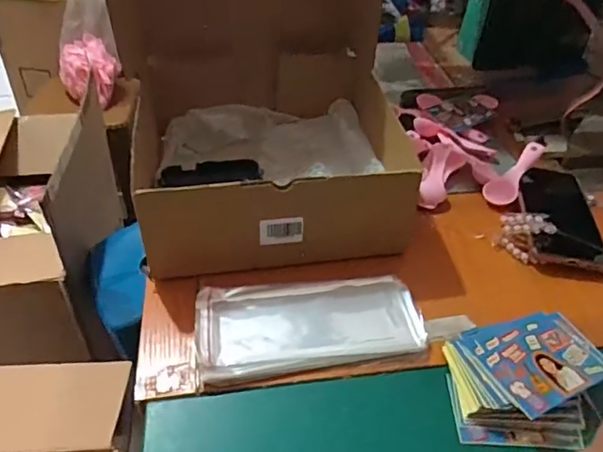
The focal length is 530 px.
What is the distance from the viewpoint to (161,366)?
0.441 meters

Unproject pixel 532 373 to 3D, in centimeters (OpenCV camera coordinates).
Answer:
(17.7, 11.3, 40.9)

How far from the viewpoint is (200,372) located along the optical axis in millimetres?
429

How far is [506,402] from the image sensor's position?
1.282ft

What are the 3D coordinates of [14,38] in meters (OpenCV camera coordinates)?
(-0.803, -0.524, 1.488)

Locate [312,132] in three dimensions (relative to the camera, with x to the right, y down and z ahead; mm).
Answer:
(14, -120, 680)

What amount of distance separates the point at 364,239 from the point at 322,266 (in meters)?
0.052

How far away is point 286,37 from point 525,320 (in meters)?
0.434

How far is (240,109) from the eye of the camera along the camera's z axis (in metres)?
0.694

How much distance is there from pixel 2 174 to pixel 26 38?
0.523 metres

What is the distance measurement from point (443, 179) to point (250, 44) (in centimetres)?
29.3

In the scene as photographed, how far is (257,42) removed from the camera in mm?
669

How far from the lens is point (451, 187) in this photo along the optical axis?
62.0 cm

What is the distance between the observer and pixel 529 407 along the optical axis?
38.7 centimetres

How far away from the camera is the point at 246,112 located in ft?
2.277

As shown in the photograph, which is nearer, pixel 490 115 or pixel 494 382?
pixel 494 382

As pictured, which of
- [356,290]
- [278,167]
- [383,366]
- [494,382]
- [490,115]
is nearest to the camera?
[494,382]

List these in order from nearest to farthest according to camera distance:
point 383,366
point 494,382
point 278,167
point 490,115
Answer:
point 494,382
point 383,366
point 278,167
point 490,115

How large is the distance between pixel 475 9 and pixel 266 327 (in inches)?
26.58

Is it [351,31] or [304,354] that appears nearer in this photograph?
[304,354]

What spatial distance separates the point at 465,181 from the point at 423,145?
0.092 meters

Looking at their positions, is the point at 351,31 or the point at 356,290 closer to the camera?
the point at 356,290

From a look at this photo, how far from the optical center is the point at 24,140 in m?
1.227
